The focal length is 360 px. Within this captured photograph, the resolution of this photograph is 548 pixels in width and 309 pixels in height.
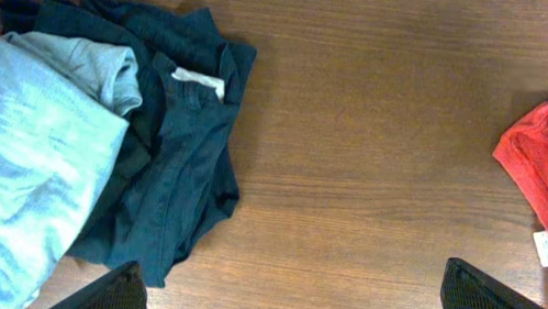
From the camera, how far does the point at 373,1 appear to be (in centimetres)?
35.9

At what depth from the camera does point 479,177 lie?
1.109ft

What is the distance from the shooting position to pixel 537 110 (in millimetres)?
322

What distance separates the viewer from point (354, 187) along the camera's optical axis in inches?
13.90

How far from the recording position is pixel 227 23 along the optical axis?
377mm

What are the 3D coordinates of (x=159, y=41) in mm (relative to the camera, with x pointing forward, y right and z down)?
(357, -112, -111)

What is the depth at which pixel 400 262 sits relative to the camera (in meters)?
0.34

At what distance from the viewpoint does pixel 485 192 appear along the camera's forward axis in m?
0.34

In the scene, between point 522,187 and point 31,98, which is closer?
point 31,98

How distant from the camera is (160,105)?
0.34 metres

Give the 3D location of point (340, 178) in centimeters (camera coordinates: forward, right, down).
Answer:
(35.5, 6.8, 2.4)

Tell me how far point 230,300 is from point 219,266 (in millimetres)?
36

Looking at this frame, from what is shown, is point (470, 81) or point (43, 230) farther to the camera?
point (470, 81)

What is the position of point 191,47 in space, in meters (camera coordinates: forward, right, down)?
(0.355, -0.080, -0.105)

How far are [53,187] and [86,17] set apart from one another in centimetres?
15.8

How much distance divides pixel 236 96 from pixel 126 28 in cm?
13.1

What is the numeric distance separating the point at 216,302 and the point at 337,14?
319 mm

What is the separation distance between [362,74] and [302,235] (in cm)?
17.4

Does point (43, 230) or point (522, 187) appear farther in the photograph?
point (522, 187)

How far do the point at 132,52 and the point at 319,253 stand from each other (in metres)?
0.26

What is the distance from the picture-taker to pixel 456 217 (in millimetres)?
339
